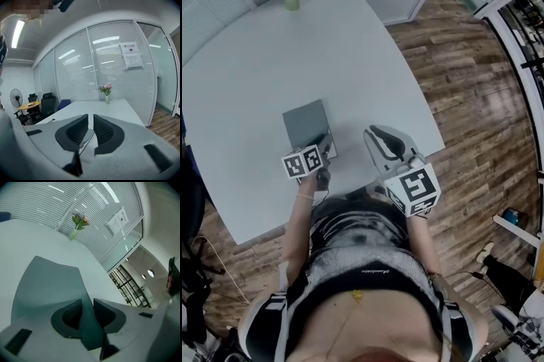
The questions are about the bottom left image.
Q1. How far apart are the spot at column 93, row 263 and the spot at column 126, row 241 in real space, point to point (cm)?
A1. 144.7 centimetres

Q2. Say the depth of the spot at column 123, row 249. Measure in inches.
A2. 56.0 inches

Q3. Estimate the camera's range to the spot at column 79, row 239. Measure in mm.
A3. 699 millimetres

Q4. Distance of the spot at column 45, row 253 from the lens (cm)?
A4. 15.5 centimetres

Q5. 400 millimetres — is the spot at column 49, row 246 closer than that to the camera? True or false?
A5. true

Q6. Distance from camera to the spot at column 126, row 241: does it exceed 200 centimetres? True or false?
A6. false

